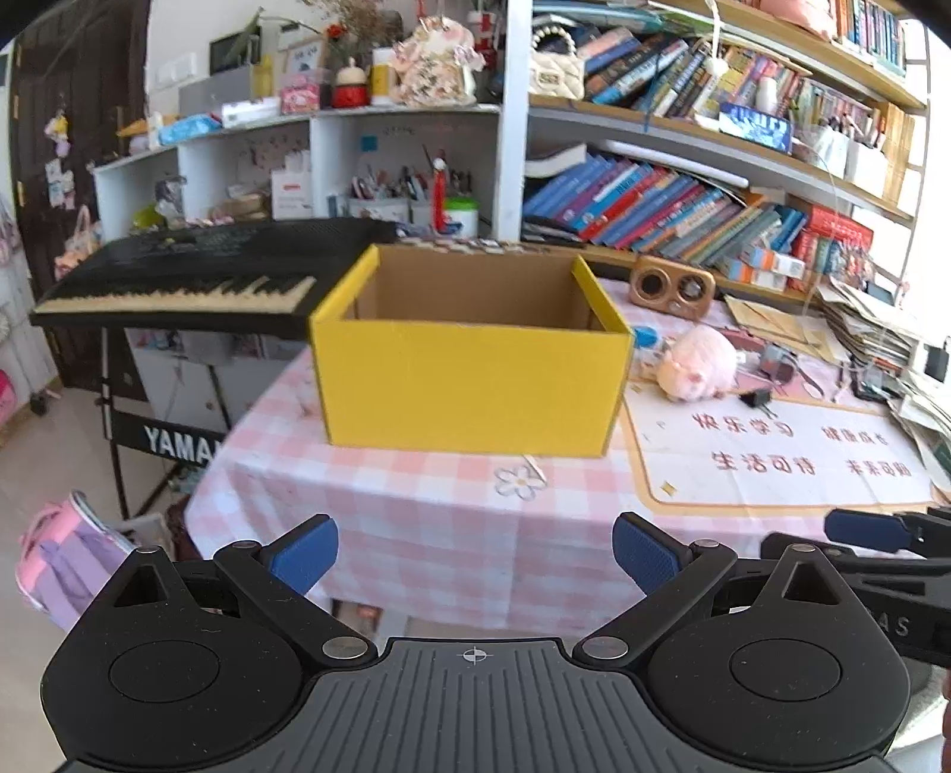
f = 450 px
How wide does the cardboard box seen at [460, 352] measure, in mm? 235 millimeters
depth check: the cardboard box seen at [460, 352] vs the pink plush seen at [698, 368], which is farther the pink plush
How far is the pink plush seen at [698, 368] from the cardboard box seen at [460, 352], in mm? 261 millimeters
